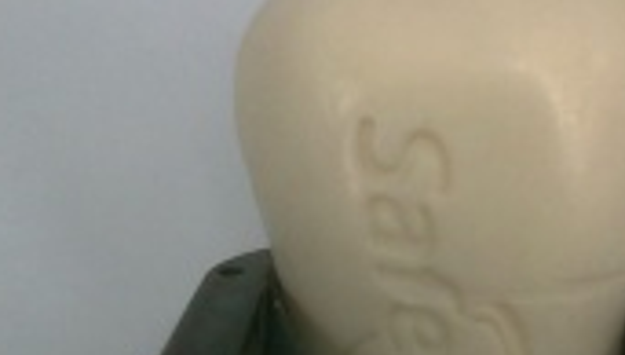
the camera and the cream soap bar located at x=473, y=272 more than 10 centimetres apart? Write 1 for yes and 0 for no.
0
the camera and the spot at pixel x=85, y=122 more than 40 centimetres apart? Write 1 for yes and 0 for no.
0
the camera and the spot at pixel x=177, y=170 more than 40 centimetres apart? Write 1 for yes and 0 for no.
0
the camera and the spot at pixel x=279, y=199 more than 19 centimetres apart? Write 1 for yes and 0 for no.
0
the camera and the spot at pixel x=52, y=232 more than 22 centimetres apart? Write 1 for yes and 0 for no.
0
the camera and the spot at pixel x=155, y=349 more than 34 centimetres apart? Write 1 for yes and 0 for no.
0
